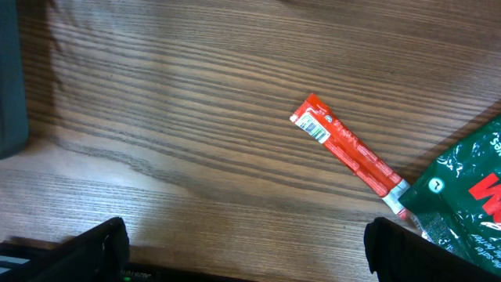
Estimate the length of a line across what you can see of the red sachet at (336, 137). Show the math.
Physical size ≈ 13.1 cm
Endpoints: (300, 105), (400, 194)
Apparent size = √((400 - 300)² + (194 - 105)²) = 134 px
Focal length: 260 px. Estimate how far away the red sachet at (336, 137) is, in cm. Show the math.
Depth = focal length · physical size / apparent size = 260 · 13.1 / 134 = 25.4 cm
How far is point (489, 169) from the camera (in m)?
0.239
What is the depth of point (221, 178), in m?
0.257
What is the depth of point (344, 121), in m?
0.249
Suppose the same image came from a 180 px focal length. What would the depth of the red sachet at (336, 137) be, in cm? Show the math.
Depth = focal length · physical size / apparent size = 180 · 13.1 / 134 = 17.6 cm
